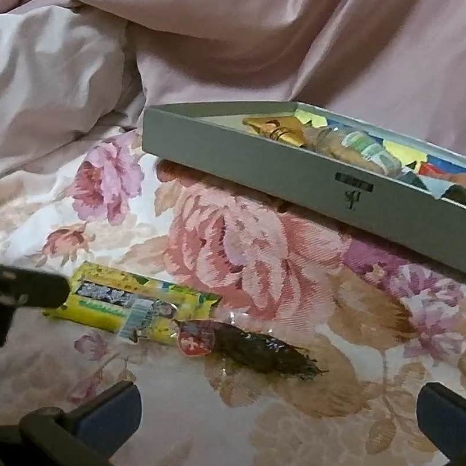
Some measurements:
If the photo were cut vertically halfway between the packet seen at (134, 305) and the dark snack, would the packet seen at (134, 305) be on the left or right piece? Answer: left
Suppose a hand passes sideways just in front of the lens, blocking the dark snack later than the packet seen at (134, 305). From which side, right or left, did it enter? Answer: left
